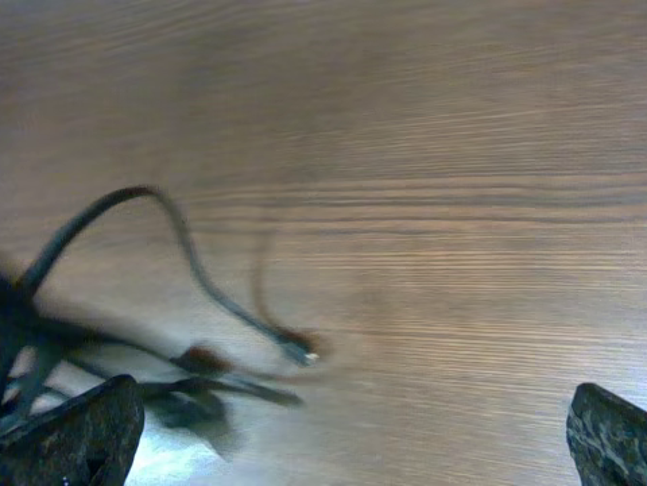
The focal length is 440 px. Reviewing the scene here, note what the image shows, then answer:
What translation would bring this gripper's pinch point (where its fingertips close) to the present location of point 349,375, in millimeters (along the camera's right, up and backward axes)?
(11, -58, -210)

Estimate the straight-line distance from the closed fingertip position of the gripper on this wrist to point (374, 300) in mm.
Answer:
206

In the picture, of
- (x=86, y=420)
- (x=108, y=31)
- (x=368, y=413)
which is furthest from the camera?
(x=108, y=31)

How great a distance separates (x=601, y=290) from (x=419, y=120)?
0.504 ft

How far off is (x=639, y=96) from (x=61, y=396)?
1.675 feet

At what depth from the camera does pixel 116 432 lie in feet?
0.290

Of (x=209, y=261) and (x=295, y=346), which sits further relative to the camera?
(x=209, y=261)

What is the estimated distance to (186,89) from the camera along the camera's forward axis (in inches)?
14.42

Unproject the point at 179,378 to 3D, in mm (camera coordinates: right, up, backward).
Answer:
(-115, -110, -364)

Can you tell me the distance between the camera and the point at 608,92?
241 mm

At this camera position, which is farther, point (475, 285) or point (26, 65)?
point (26, 65)

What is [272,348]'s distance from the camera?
330 millimetres

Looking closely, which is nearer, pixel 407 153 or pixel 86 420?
pixel 86 420

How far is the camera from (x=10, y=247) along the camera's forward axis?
1.480 ft

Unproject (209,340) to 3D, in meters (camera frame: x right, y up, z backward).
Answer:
(-0.089, -0.077, -0.353)

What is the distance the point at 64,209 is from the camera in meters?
0.421

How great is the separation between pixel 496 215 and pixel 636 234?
0.078 meters

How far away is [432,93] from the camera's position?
28.4 centimetres

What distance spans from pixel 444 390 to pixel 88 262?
0.326 meters

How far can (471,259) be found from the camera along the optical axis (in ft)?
0.894

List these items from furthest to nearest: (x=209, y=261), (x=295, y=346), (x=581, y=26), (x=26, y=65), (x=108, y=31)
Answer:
(x=26, y=65)
(x=108, y=31)
(x=209, y=261)
(x=295, y=346)
(x=581, y=26)

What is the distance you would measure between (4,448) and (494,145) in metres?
0.269

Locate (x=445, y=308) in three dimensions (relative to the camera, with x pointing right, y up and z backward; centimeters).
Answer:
(7.9, -4.2, -27.8)

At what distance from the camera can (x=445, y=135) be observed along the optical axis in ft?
0.918

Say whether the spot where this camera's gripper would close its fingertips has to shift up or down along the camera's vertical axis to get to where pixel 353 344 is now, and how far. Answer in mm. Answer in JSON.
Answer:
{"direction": "down", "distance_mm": 36}

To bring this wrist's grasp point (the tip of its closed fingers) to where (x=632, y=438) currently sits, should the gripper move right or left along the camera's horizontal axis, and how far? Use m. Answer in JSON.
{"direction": "right", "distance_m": 0.045}

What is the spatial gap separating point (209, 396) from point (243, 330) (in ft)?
0.205
